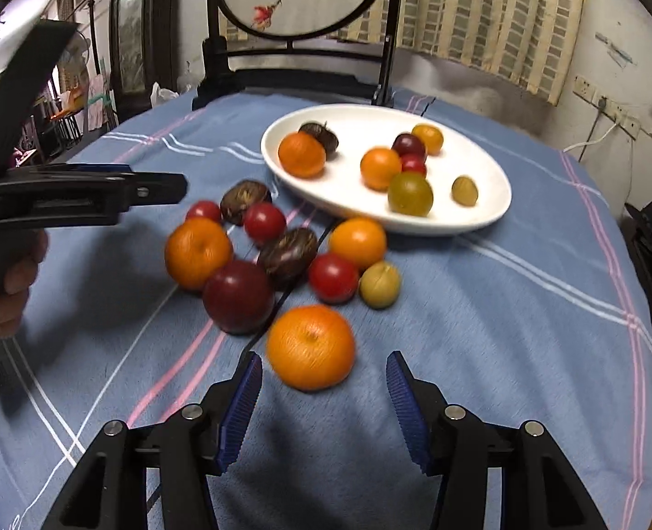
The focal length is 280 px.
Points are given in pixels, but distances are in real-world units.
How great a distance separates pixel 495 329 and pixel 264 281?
153mm

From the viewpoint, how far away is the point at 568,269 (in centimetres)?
20.9

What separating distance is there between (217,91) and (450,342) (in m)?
0.601

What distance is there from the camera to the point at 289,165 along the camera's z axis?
237mm

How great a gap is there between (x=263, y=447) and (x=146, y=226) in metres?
0.208

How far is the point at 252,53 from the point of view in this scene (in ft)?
1.331

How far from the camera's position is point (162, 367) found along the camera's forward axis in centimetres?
13.7

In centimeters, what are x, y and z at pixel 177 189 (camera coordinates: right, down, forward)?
(-8.8, -4.6, 14.8)

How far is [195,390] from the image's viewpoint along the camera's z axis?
0.131 meters

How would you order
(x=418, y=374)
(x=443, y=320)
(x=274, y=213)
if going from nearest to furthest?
(x=418, y=374)
(x=443, y=320)
(x=274, y=213)

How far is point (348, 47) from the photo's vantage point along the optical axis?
84.4cm

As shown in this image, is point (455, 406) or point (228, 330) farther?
point (228, 330)

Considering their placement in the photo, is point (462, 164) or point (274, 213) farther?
point (462, 164)

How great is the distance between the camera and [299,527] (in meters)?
0.087

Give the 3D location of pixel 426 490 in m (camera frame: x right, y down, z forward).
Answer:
(0.050, 0.110, 0.100)

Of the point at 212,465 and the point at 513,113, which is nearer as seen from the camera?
the point at 212,465

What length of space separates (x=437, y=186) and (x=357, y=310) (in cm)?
17.5

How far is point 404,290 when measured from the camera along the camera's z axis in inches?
7.24

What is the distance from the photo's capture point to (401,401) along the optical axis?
9.3cm

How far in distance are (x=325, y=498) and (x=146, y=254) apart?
21.0 centimetres

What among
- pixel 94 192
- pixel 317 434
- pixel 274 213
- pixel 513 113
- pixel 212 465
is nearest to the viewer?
pixel 212 465

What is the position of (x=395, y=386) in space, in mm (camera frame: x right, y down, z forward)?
(28, 48, 104)

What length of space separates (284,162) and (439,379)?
209 mm
